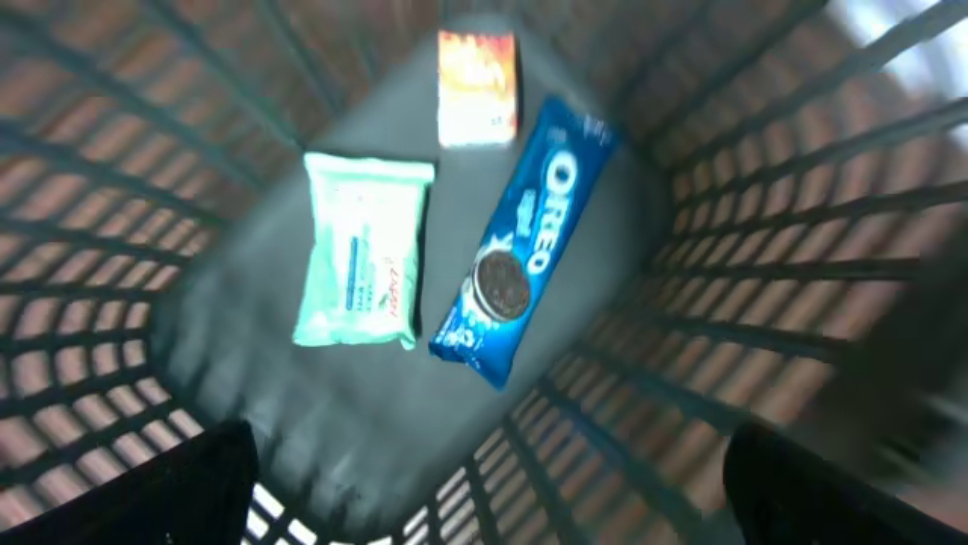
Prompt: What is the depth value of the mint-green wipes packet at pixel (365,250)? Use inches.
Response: 13.2 inches

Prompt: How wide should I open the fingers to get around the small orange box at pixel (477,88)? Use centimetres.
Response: 5.7 centimetres

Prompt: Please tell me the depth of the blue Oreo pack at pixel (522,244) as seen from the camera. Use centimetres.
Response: 34.7 centimetres

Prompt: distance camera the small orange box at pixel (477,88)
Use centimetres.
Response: 35.3 centimetres

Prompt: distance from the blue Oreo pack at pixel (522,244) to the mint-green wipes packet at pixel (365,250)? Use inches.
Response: 4.3 inches

